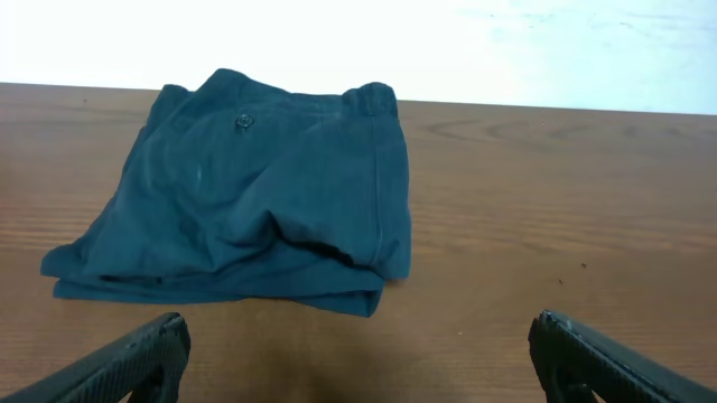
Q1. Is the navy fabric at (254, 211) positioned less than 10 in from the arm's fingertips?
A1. yes

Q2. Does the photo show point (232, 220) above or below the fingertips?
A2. above

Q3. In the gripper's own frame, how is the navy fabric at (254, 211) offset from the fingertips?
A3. 2.8 in to the left, 1.6 in down and 5.8 in forward

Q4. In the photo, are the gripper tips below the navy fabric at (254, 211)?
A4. yes

